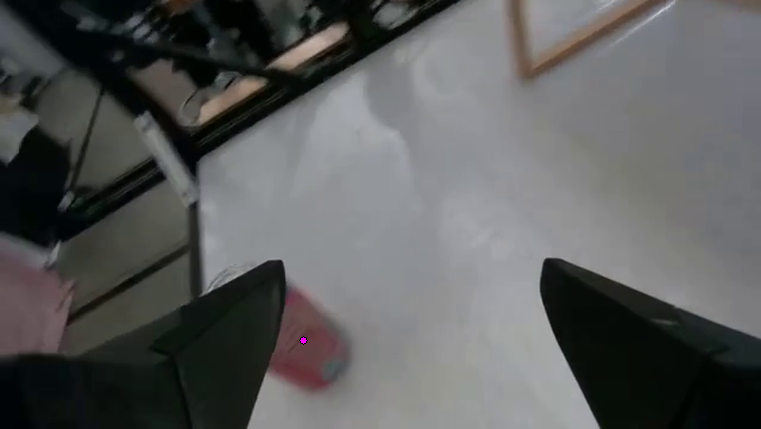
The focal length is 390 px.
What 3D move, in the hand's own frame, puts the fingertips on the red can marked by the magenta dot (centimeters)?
6.7 cm left, 12.9 cm down and 13.6 cm forward to get there.

